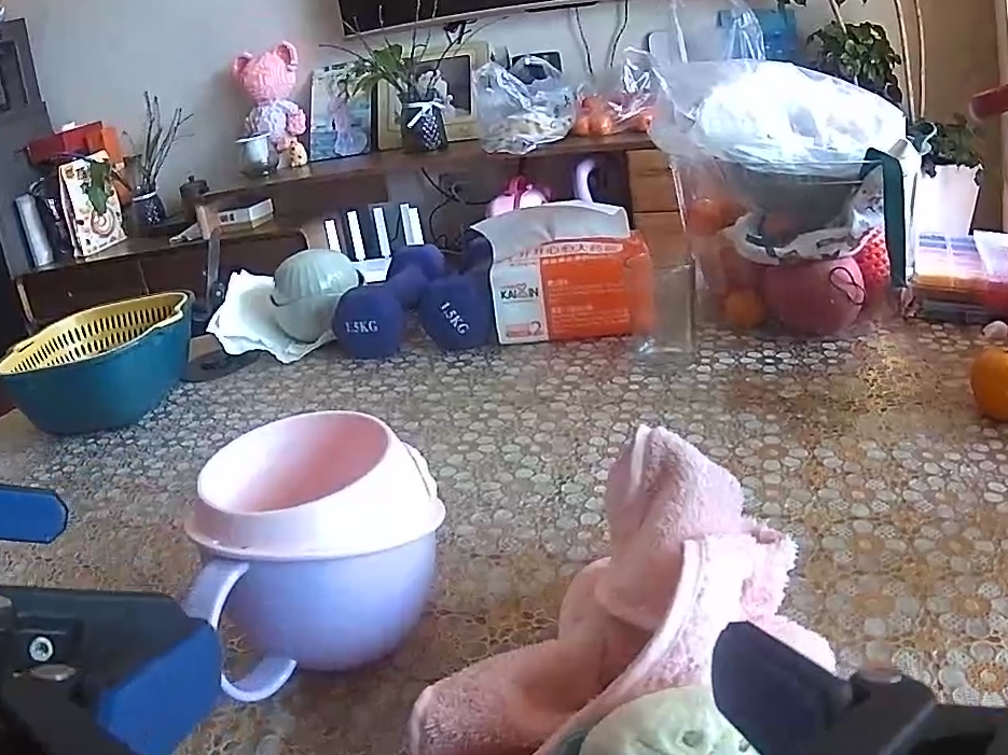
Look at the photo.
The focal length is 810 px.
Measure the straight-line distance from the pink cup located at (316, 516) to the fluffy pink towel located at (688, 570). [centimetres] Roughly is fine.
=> 13 cm.
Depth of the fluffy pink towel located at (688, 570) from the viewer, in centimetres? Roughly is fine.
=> 24 cm.
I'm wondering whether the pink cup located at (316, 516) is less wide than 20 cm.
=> Yes.
